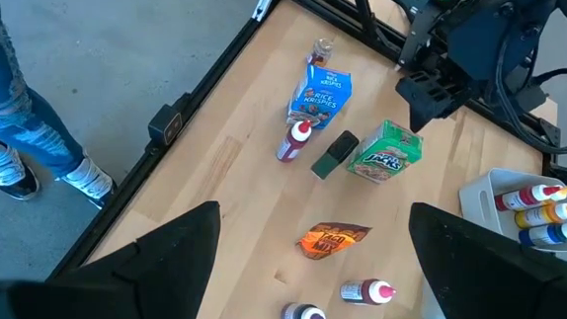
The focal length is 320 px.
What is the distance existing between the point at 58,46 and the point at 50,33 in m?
0.080

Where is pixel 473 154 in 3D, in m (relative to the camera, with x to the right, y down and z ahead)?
(0.416, -0.011, 0.691)

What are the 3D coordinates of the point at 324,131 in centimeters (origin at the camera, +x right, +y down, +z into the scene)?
(7.8, -5.2, 60.7)

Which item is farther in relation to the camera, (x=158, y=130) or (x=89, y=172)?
(x=89, y=172)

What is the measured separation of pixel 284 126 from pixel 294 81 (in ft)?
0.348

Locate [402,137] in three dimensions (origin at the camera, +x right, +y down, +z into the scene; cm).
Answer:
(18.3, -3.3, 49.0)

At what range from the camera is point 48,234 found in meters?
1.157

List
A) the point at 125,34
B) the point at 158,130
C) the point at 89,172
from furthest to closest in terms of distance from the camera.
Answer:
the point at 125,34
the point at 89,172
the point at 158,130

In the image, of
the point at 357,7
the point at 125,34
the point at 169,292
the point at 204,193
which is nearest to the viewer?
the point at 169,292

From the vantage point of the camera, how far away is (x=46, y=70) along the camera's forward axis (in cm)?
136.0

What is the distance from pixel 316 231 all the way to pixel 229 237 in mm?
137

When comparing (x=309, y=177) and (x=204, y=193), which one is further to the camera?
(x=309, y=177)

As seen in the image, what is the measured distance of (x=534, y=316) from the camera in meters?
0.059

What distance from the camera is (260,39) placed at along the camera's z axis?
0.650 meters

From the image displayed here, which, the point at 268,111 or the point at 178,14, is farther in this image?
the point at 178,14

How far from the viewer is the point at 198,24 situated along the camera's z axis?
1.654 meters

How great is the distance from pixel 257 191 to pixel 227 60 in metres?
0.260

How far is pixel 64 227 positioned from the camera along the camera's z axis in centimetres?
117.8

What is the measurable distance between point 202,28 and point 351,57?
3.932 feet

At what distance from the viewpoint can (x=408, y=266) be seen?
1.802ft

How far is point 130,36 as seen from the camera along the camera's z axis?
152.8 cm

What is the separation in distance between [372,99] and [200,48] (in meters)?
1.189

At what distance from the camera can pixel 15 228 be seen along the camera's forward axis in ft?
3.725
